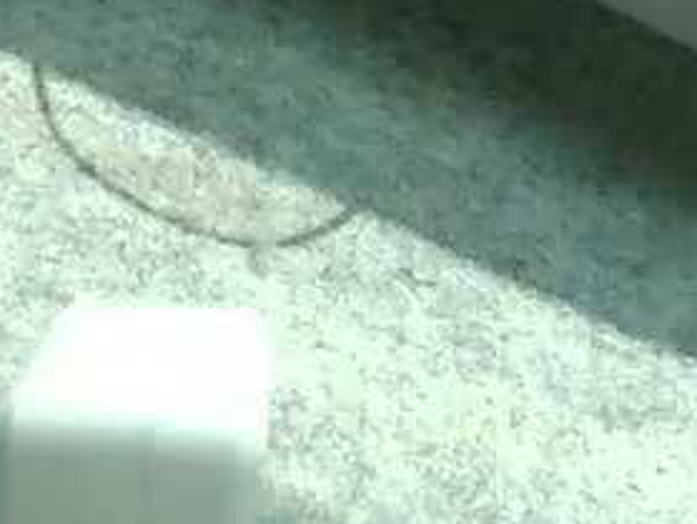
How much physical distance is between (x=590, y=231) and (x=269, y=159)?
100 millimetres

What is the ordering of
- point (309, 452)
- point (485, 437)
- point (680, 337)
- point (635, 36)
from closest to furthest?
point (309, 452) → point (485, 437) → point (680, 337) → point (635, 36)

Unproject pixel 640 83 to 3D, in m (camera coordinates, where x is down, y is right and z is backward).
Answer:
(-0.059, 0.098, -0.410)

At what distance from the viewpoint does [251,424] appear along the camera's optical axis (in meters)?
0.098

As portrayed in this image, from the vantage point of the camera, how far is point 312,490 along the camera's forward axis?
23.3 centimetres

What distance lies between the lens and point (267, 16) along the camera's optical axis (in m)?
0.341

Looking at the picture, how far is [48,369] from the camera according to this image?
99mm

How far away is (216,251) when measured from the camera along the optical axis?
10.50 inches

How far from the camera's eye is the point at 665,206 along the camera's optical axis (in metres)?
0.365

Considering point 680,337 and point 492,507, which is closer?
point 492,507

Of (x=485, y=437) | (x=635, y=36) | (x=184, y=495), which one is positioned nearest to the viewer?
(x=184, y=495)

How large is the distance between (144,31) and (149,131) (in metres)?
0.040

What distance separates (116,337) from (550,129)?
0.904 feet

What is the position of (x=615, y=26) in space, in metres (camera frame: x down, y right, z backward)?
(-0.082, 0.093, -0.430)

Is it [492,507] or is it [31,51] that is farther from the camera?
[31,51]

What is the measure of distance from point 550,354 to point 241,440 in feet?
0.680

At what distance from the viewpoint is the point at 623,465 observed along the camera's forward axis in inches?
11.01

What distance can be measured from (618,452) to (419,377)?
53 mm

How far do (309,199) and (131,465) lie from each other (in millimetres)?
204

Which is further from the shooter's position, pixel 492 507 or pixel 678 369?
pixel 678 369

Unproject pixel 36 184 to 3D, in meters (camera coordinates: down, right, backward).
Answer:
(-0.018, -0.071, -0.255)

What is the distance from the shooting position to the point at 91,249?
24.9 centimetres

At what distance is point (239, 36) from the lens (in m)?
0.328
